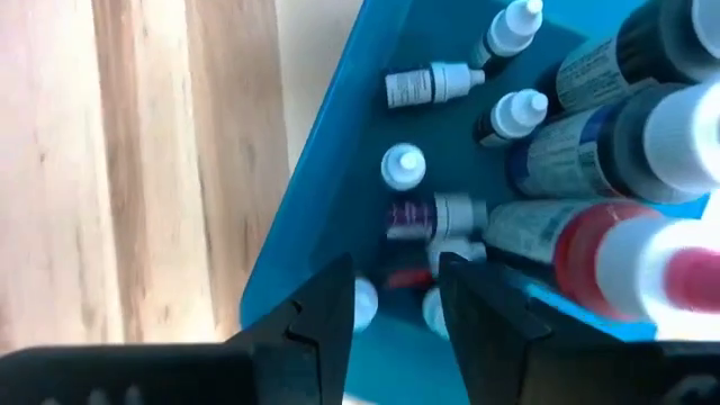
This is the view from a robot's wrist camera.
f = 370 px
[request] In the real world, how wide is the white-capped bottle at <515, 116> in mm? Digits only.
[reply] 18
[request] Please report the distance between the lens and the white cap at <681, 138>. (in mm) Digits only.
[reply] 91
